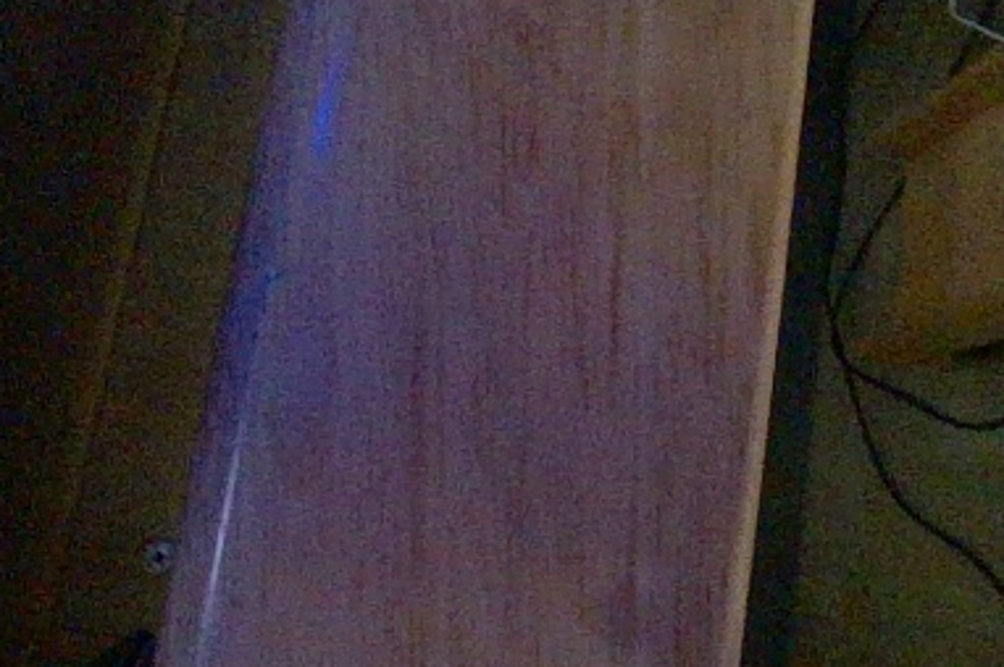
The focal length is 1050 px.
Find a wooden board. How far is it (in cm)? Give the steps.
Position in the image: (503, 450)
Opposite edges: (208, 411), (758, 481)
Size in pixels = sqrt((758 - 208)**2 + (481 - 411)**2) = 554 px
True size ~ 4.3 cm
Depth = focal length * true size / size in pixels = 1050 * 4.3 / 554 = 8.1 cm
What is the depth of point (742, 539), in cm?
8.4
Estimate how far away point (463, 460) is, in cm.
8.0
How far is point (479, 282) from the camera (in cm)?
8.1
